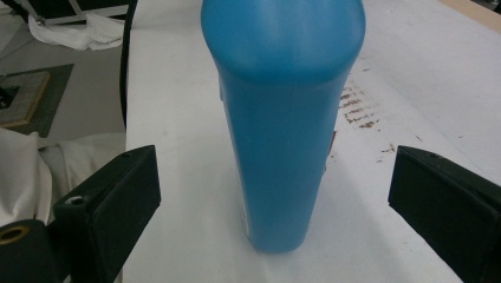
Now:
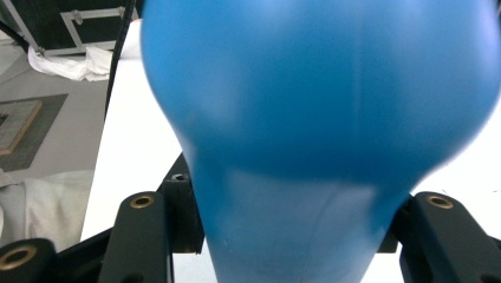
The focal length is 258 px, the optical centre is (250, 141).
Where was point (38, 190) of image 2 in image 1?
[73, 150]
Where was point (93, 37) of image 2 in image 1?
[92, 3]
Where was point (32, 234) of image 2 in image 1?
[73, 184]
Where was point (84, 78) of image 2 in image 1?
[87, 47]
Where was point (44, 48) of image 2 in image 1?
[44, 17]
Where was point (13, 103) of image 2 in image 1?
[22, 74]
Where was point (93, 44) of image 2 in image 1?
[93, 11]
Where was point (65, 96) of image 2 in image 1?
[71, 66]
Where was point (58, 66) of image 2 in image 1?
[60, 36]
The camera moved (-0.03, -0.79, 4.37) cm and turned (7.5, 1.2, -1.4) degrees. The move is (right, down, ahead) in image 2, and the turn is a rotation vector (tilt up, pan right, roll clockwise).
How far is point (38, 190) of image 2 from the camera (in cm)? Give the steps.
In image 1: (73, 150)
Lens distortion: small
With the camera's turn undone = (73, 150) rotated by (-7.5, -1.2, 1.4) degrees = (62, 180)
Parallax in x = 62 - 38 = 24 px
Pixels from centre = 62 - 250 = -188 px
Depth = (focal length * move right - pixels from centre * move ahead) / parallax = (258 * (-0.03) - (-188) * 4.37) / 24 = (-7.74 - (-821.56)) / 24 = 813.82 / 24 = 33.9 cm
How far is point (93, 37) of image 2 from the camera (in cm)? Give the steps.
In image 1: (92, 3)
Lens distortion: small
With the camera's turn undone = (92, 3) rotated by (-7.5, -1.2, 1.4) degrees = (97, 39)
Parallax in x = 97 - 93 = 4 px, too small to triangulate
Estimated depth ≈ 165.6 cm
